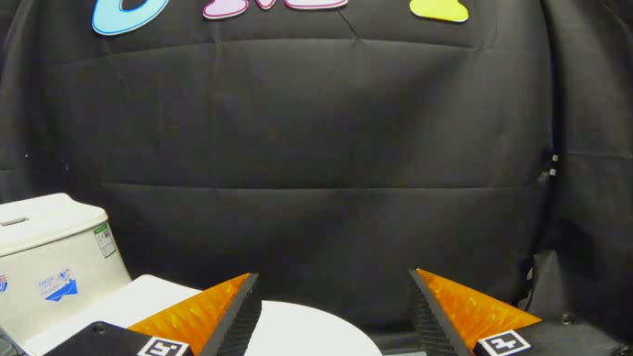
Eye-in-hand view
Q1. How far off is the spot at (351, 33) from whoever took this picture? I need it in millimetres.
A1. Close to 606 mm.

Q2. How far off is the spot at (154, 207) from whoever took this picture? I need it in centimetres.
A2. Depth: 68.2 cm.

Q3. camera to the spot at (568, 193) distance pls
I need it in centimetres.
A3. About 61.7 cm from the camera.

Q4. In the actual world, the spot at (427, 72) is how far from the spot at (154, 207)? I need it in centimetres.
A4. Around 76.4 cm, point to point.

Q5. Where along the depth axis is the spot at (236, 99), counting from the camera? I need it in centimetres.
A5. Approximately 64.3 cm.

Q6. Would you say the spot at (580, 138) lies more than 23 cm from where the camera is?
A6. Yes.

